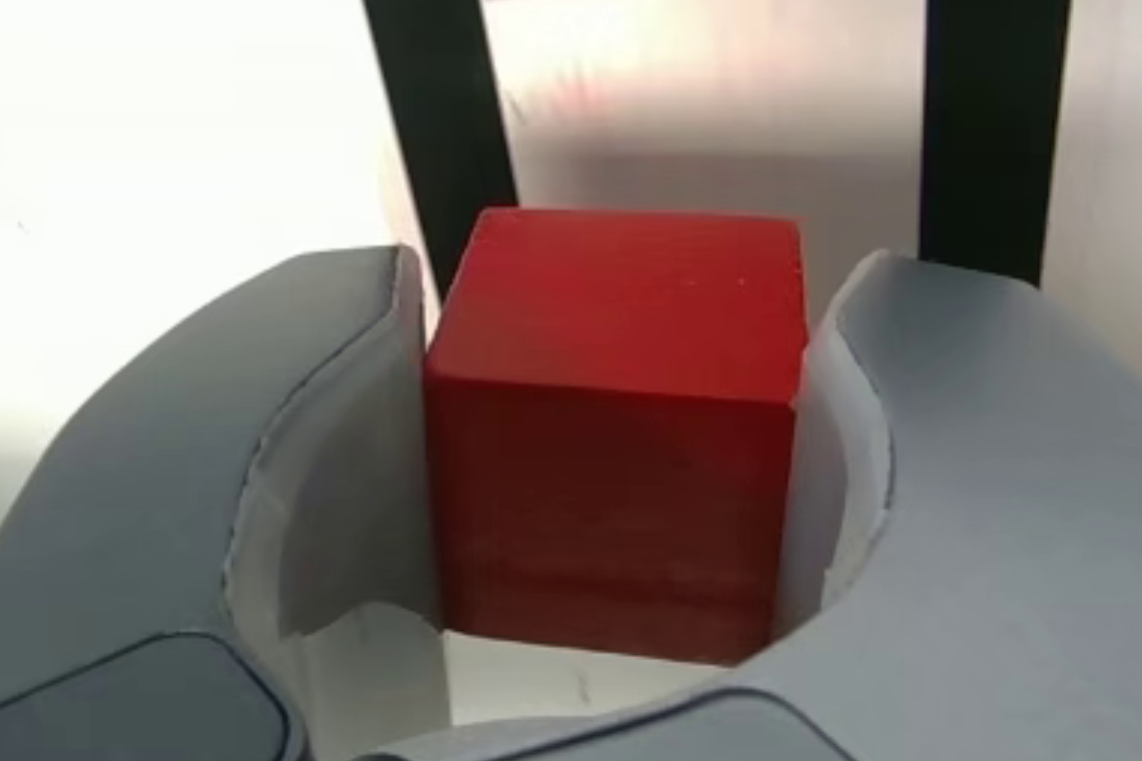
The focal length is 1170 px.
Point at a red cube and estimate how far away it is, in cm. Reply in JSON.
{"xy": [621, 528], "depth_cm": 11.9}
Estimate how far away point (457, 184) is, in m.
0.193
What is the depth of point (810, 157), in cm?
17.6
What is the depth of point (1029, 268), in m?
0.180
